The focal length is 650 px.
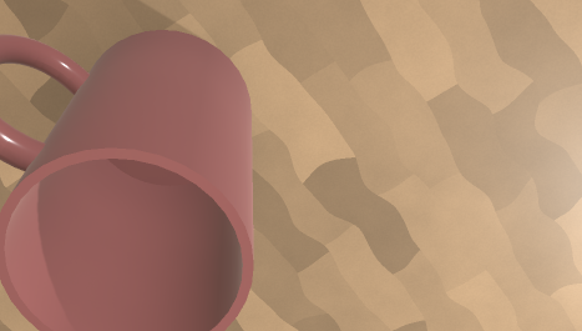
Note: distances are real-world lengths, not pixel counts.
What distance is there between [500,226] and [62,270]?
0.196 m

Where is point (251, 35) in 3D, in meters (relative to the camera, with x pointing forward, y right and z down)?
(0.259, -0.016, -0.052)

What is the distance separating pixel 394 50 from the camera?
266 mm

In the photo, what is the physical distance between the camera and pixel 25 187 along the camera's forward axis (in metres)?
0.164

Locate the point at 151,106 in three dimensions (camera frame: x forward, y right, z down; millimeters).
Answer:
(186, -41, -17)

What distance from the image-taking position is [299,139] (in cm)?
28.2

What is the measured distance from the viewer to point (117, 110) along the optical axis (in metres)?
0.183

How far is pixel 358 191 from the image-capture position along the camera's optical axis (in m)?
0.295

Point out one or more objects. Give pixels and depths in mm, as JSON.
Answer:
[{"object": "mug", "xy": [119, 220], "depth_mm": 250}]

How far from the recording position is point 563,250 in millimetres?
316

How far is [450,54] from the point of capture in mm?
268

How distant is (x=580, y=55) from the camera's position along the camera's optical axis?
272 millimetres
